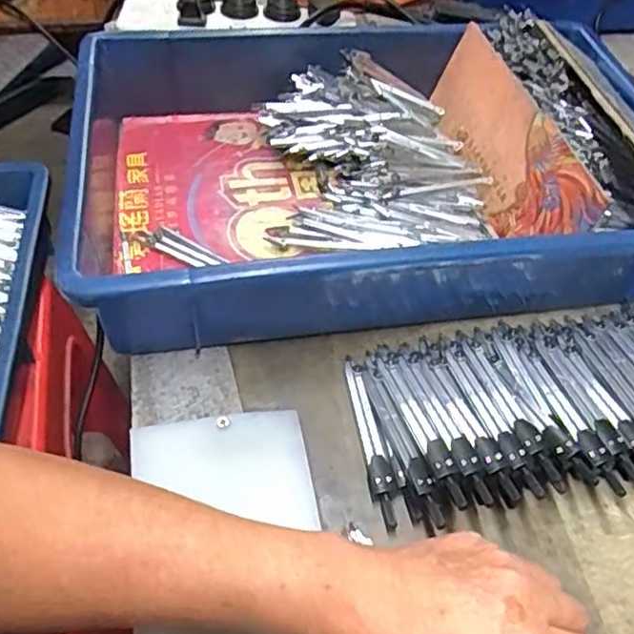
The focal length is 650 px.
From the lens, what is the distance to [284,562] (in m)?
0.253

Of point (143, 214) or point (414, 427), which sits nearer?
point (414, 427)

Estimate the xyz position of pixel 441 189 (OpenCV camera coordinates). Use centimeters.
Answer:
(9.5, -9.6, 49.3)

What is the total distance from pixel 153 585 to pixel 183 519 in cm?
2.8

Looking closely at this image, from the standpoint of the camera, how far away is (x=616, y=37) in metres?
0.691

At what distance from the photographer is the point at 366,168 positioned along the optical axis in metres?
0.494

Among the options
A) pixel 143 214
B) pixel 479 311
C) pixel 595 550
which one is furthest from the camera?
pixel 143 214

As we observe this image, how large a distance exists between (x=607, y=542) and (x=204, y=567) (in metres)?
0.220

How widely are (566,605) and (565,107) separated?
1.118 ft

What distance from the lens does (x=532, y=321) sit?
1.442 feet

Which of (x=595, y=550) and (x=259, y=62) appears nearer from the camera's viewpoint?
(x=595, y=550)

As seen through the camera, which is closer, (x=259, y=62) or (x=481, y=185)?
(x=481, y=185)

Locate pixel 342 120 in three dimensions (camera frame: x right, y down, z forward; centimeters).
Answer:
(2.1, -15.3, 51.9)

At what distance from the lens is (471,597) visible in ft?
0.811

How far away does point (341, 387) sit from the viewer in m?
0.396

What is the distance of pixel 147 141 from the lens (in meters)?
0.547

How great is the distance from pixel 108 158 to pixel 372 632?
0.420 meters

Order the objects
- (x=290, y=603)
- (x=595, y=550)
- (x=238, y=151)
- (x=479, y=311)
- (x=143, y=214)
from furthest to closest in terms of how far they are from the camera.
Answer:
(x=238, y=151), (x=143, y=214), (x=479, y=311), (x=595, y=550), (x=290, y=603)

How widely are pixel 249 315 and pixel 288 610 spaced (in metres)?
0.188

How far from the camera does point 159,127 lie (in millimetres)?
561

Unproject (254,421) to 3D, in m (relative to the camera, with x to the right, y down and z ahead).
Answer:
(-0.036, 0.060, 0.373)

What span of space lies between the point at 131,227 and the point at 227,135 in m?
0.129

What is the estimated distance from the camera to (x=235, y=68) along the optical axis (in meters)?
0.558
